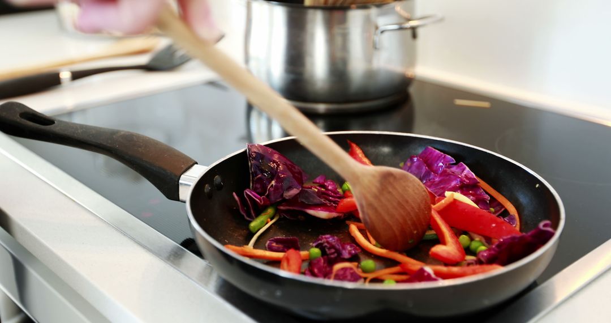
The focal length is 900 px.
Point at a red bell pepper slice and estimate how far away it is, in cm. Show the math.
Position in the image: (450, 270)
Opposite edges: (399, 266), (500, 268)
Apparent size = √((500 - 399)² + (268 - 266)²) = 101 px
Real size ≈ 6.2 cm
Distance from the camera = focal length · real size / apparent size = 900 · 6.2 / 101 = 55.2 cm
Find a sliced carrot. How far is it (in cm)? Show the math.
Position in the image: (262, 253)
Opposite edges: (224, 247), (309, 258)
Apparent size = √((309 - 224)² + (258 - 247)²) = 86 px
Real size ≈ 5.6 cm
Distance from the camera = focal length · real size / apparent size = 900 · 5.6 / 86 = 58.6 cm
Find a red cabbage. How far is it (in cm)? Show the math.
Position in the image: (446, 176)
Opposite edges: (410, 157), (489, 199)
Apparent size = √((489 - 410)² + (199 - 157)²) = 89 px
Real size ≈ 6.6 cm
Distance from the camera = focal length · real size / apparent size = 900 · 6.6 / 89 = 66.7 cm
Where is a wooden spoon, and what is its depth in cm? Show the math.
Position in the image: (369, 185)
Opposite edges: (160, 15), (425, 231)
Apparent size = √((425 - 160)² + (231 - 15)²) = 342 px
Real size ≈ 21.7 cm
Distance from the camera = focal length · real size / apparent size = 900 · 21.7 / 342 = 57.1 cm
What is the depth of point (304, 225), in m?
0.655
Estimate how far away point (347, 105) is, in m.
0.887
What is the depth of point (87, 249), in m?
0.611
